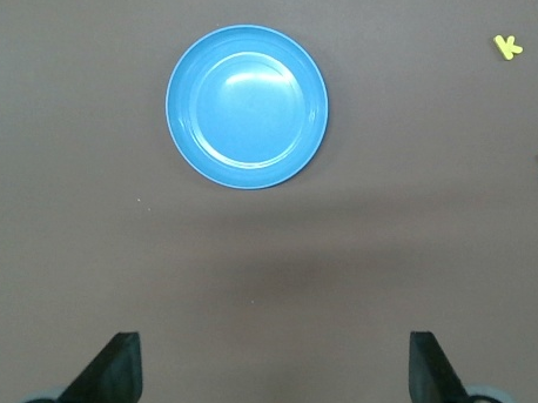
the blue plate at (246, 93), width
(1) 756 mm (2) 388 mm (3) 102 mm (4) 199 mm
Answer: (4) 199 mm
